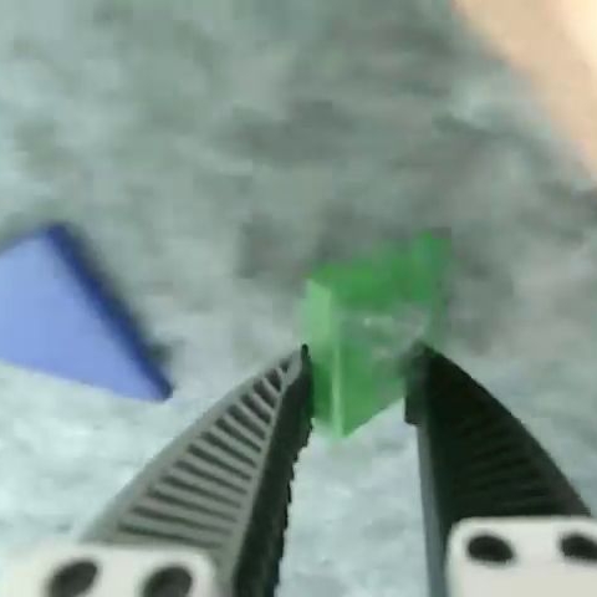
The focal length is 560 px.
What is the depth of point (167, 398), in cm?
13.3
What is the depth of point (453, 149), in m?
0.114
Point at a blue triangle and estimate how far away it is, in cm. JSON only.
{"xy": [52, 310], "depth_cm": 11.8}
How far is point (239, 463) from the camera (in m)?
0.091
